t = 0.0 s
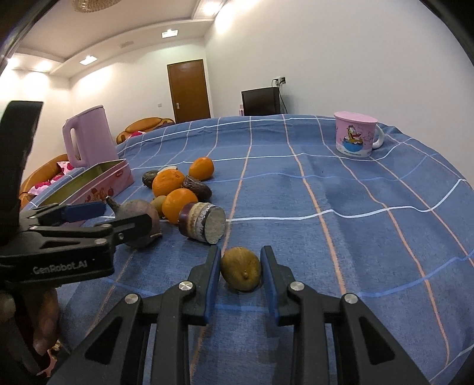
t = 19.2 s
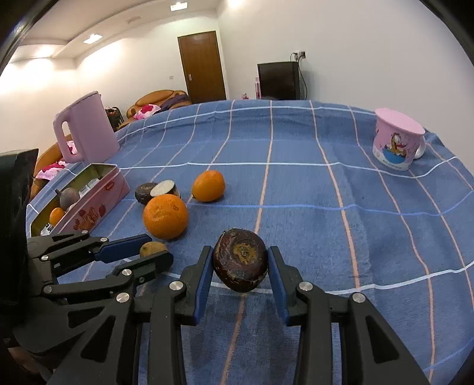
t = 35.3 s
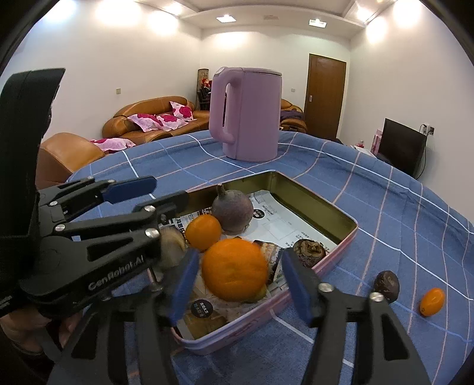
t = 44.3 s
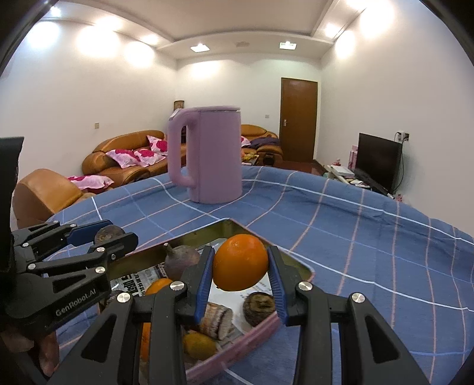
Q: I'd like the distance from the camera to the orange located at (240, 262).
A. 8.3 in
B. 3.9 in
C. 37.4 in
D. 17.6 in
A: B
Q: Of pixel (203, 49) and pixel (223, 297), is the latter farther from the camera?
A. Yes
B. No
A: B
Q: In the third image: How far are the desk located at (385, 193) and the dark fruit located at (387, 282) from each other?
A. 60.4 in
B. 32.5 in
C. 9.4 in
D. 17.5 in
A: C
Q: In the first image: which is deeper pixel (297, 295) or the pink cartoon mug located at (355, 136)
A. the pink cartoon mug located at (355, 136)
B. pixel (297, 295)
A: A
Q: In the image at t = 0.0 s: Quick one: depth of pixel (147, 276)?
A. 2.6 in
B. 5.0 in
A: B
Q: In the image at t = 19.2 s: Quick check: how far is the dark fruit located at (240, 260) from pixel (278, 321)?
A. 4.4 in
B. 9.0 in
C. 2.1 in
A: C
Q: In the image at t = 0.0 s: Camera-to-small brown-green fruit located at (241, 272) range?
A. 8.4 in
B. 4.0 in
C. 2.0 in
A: B
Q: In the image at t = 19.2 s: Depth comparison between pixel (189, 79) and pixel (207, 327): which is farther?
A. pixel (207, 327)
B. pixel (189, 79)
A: B
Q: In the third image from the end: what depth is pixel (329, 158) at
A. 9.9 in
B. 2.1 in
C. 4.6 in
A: A
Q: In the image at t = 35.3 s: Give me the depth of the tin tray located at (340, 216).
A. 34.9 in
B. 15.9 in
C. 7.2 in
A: C
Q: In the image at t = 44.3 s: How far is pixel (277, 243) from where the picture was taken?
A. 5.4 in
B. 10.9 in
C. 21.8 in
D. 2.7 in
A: B
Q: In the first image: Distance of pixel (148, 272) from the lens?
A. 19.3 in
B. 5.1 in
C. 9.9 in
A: B
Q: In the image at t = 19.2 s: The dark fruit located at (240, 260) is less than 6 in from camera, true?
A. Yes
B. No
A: A
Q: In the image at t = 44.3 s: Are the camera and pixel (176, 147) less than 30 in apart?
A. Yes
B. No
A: A
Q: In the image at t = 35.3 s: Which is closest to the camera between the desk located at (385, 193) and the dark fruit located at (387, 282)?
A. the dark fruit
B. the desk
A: A
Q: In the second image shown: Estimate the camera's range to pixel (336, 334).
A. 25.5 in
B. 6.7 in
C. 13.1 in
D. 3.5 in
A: D
